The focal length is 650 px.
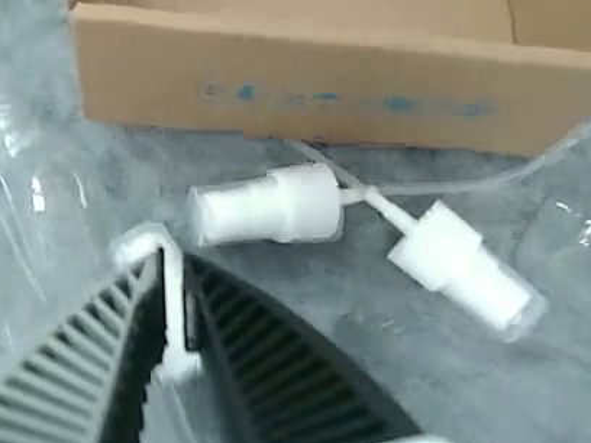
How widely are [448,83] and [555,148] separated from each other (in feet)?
0.193

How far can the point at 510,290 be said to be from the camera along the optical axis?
17.8 centimetres

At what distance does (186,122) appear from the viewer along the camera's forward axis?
0.182 m

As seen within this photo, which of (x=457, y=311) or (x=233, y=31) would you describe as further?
(x=457, y=311)

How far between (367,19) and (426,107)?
5.0 centimetres

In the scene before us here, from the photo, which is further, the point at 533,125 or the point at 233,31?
the point at 533,125

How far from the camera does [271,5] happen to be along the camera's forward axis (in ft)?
0.679

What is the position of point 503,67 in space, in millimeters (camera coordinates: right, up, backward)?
(49, 37, -159)

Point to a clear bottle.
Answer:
(12,200)

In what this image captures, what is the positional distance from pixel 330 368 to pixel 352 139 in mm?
106

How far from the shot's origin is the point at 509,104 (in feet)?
0.579

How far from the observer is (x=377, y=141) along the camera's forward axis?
0.195 meters

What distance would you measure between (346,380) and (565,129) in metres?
0.127

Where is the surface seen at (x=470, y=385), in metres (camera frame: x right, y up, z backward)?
(0.046, -0.044, -0.181)

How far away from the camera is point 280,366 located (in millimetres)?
100

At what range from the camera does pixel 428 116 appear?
0.595 ft

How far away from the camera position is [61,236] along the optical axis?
0.173m
